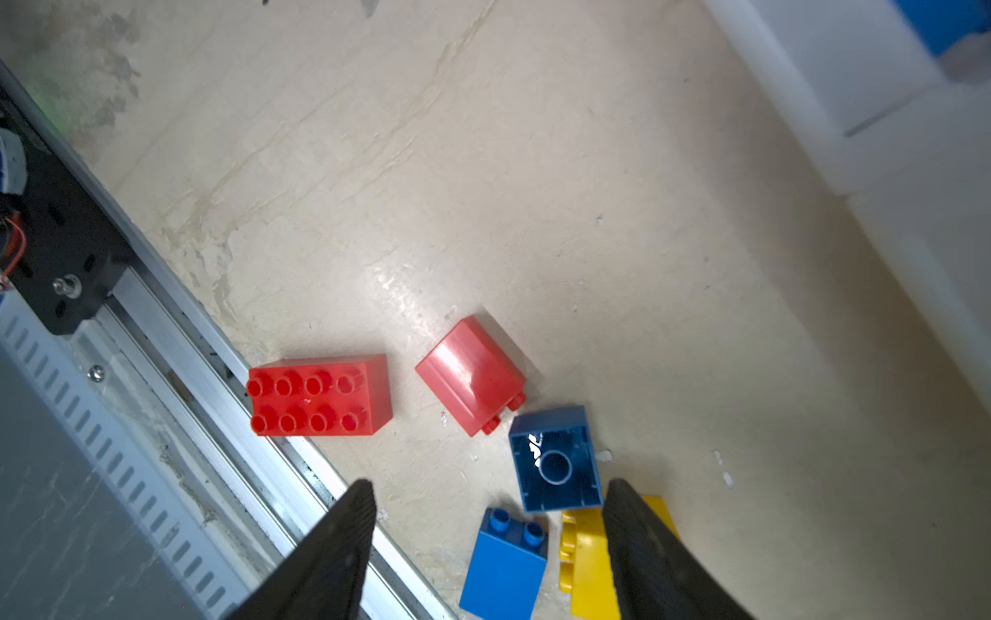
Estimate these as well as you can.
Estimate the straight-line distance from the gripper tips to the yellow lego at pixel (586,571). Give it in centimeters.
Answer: 6.6 centimeters
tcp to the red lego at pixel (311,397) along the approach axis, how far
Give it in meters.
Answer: 0.067 meters
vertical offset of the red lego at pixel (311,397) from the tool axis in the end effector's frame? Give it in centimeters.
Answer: Down: 2.2 centimeters
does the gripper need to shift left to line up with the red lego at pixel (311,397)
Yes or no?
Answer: Yes
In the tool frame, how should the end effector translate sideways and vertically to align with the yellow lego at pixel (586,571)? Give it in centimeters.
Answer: Right: 3.7 centimeters, down: 5.3 centimeters
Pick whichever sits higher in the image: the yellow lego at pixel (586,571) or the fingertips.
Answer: The fingertips
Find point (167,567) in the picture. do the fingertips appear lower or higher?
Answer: Higher
